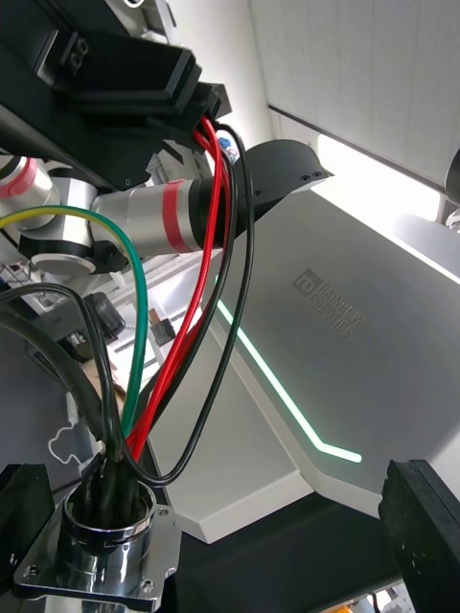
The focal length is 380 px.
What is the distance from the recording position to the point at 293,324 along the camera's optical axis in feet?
0.817

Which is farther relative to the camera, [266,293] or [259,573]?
[266,293]

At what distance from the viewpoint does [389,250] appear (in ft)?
0.753

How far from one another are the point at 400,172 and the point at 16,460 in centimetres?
288.4

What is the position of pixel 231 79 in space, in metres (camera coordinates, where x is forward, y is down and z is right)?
(3.048, -1.853, 0.038)

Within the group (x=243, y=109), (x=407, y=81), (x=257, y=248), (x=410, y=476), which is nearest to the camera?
(x=410, y=476)

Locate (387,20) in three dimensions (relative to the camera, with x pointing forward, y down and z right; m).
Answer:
(2.057, -1.579, 0.890)

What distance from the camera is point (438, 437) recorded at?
162mm

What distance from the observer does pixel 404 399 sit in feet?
0.583

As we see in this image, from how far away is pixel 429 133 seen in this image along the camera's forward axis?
85.90 inches

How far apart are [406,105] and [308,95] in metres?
0.993

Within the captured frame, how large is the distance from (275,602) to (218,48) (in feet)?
11.204

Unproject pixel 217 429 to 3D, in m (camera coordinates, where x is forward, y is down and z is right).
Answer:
(0.252, 0.083, -0.007)

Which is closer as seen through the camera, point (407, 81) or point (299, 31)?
point (407, 81)

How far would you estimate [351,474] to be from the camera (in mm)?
177

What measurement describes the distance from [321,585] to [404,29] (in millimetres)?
2594

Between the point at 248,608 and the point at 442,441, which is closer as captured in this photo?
the point at 442,441

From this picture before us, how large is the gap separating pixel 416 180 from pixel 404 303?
8.506 feet

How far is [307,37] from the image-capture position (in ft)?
8.660

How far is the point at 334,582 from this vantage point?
190mm

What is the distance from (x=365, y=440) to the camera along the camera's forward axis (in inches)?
7.11

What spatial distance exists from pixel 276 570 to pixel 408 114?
2.651 m

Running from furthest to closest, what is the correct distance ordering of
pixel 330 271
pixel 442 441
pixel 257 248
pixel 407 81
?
pixel 407 81 → pixel 257 248 → pixel 330 271 → pixel 442 441
